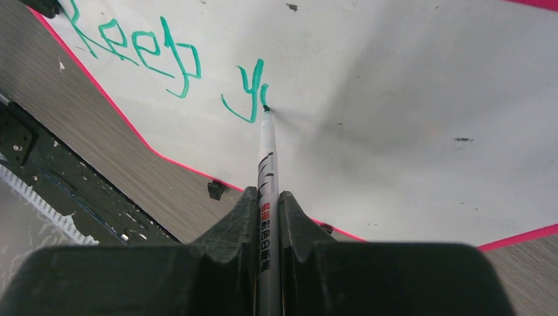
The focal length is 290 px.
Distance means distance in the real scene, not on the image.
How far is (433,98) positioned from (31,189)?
0.58 m

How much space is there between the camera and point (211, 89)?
0.18m

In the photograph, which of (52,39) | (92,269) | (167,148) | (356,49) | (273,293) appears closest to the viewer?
(92,269)

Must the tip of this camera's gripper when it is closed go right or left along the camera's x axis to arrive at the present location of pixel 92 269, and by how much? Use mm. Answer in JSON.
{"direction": "left", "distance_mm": 18}

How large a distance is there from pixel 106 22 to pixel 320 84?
137 millimetres

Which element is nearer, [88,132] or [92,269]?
[92,269]

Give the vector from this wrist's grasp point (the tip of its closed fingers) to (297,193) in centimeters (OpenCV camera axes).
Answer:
(2.4, 1.3, 12.9)

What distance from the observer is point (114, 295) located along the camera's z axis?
3.1 cm

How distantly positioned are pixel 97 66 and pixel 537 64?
26.8cm

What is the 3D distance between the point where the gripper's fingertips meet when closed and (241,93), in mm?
68

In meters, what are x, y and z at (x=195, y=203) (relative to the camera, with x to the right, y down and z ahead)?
(-0.110, 0.058, 0.392)

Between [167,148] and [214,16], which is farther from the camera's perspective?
[167,148]

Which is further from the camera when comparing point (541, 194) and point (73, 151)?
point (73, 151)

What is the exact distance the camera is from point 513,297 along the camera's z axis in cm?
31.4

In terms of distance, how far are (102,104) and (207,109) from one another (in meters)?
0.28

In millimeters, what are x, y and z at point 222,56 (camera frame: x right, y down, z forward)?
(-29, -57, 154)

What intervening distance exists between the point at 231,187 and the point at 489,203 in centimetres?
27.5

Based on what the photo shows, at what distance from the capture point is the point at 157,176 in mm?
400

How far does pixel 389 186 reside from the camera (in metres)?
0.20

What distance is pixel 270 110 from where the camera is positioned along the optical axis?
0.586ft

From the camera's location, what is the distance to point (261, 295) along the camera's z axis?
0.298ft

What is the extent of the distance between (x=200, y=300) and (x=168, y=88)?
19.3cm

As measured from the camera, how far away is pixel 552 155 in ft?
0.39

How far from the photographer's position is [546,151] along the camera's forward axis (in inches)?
4.66

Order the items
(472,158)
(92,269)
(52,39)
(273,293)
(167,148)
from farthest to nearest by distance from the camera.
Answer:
(52,39) → (167,148) → (472,158) → (273,293) → (92,269)

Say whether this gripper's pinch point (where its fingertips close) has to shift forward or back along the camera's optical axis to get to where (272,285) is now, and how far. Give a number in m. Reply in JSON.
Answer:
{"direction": "back", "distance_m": 0.058}

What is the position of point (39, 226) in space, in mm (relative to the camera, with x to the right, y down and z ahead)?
(-396, 109, 473)
